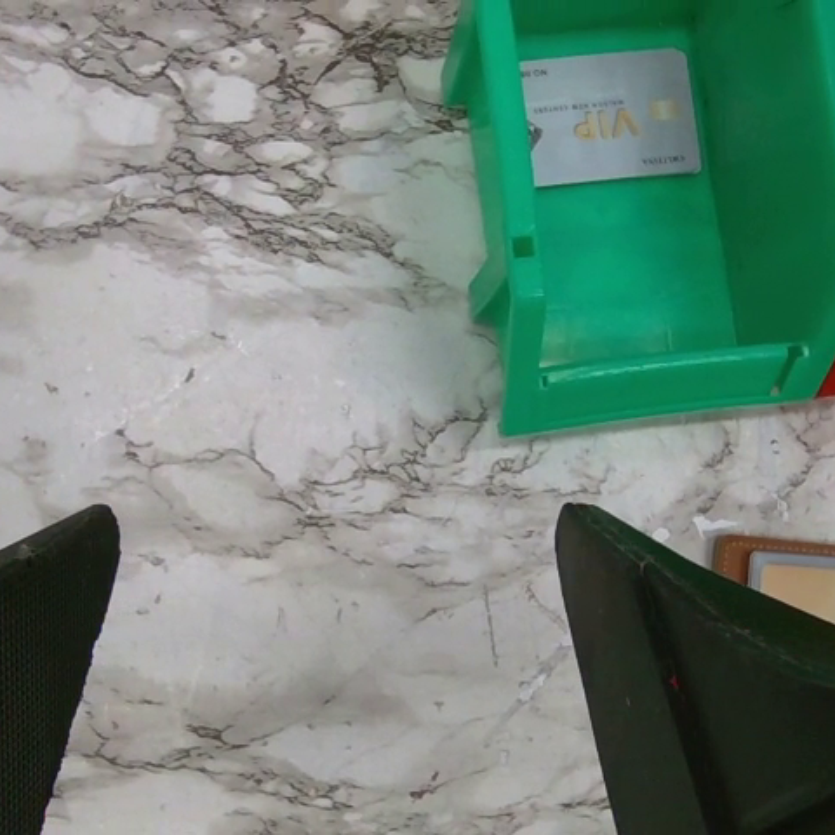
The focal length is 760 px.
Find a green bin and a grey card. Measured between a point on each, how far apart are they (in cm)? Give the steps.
Green bin: pixel (674, 374), depth ≈ 26.5 cm
Grey card: pixel (607, 117), depth ≈ 31.1 cm
Gap in the image plane ≈ 11.0 cm
Depth gap = 31.1 - 26.5 = 4.6 cm
Distance = √(gap in the image plane² + depth gap²) = √(11.0² + 4.6²) = 11.9 cm
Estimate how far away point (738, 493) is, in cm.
30.9
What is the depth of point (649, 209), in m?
0.31
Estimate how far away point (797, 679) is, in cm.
6.8
